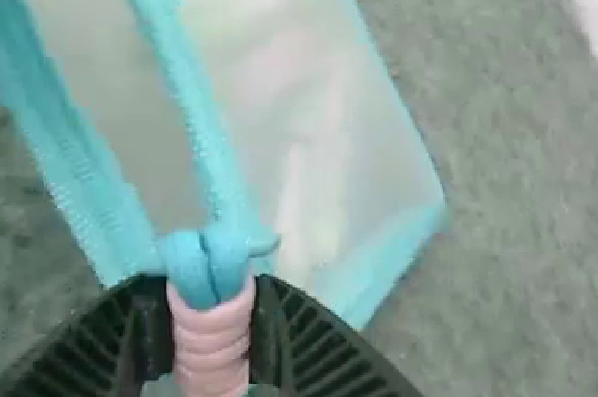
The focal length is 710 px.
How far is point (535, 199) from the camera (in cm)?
35.3
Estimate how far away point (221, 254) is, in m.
0.119
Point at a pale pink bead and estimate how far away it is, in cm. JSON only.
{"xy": [212, 355], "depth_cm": 12.4}
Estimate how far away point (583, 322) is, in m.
0.334
